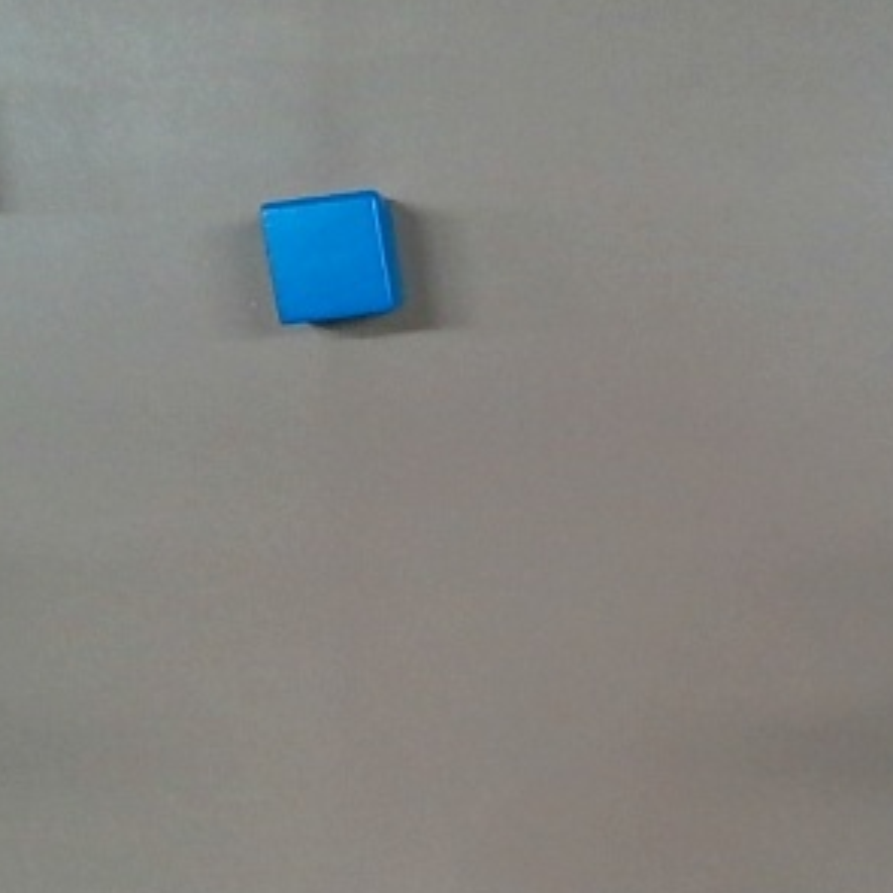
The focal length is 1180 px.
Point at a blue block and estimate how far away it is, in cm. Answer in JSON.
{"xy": [328, 243], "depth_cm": 48.9}
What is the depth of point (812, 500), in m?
0.57
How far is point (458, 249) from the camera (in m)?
0.53
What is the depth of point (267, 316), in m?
0.54
